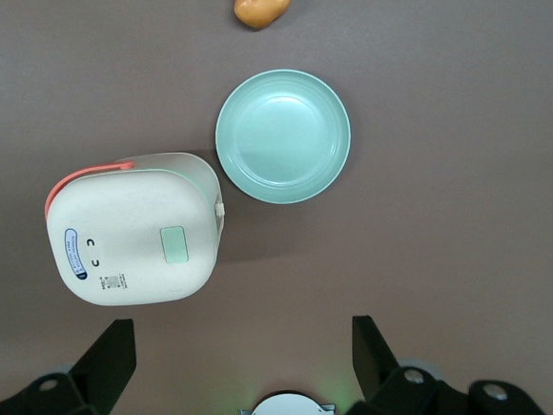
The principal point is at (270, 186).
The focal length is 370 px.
What is the vector from the point where the gripper's fingertips close together to the rice cooker? Camera axes: x right, y down, z forward. Unit: mm.
=> (-145, 1, 257)
Along the camera's axes (x right, y down, z forward), how many mm is the button from the gripper's fingertips in x, in y, and in z? Make each value positive if it lies on that axis's positive side of the fingertips.
=> (-98, 12, 262)
